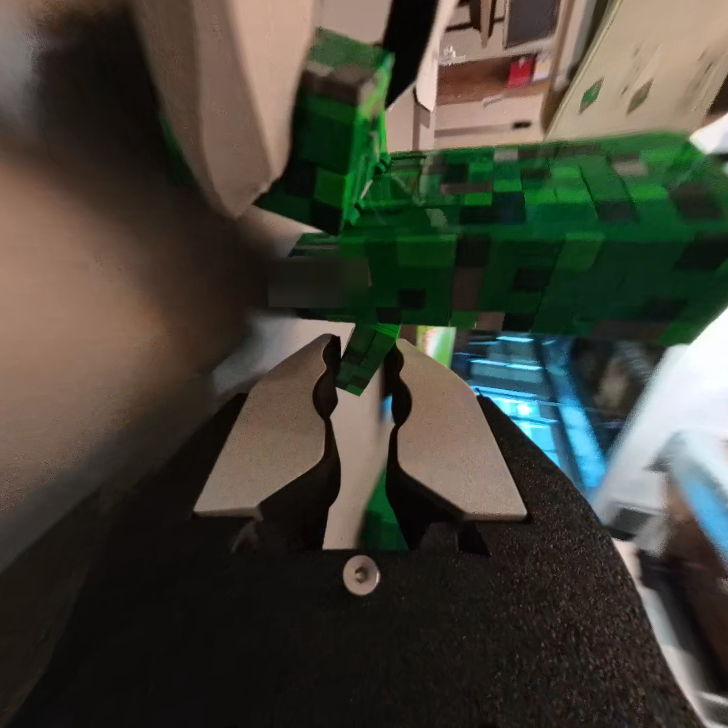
camera depth of point (399, 582) (cm)	5
larger camera distance point (51, 129) or point (597, 28)	point (597, 28)
spatial distance point (441, 284) to point (378, 179) (cm)	5
front-most of point (285, 424), point (378, 179)	point (285, 424)
